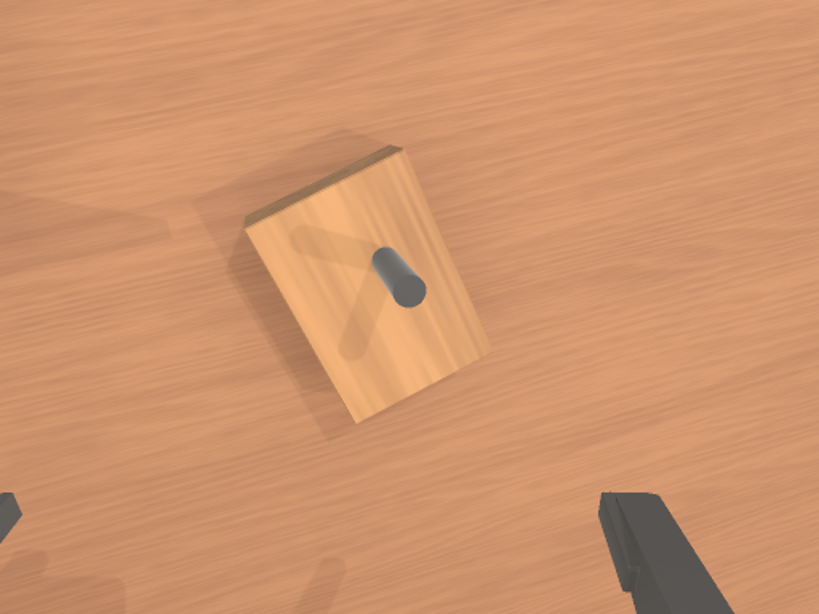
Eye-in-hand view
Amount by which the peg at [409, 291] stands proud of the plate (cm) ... 3.3 cm
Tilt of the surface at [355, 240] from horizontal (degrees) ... 0°
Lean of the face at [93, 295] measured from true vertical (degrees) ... 90°
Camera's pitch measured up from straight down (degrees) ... 21°
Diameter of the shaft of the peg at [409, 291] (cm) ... 0.8 cm
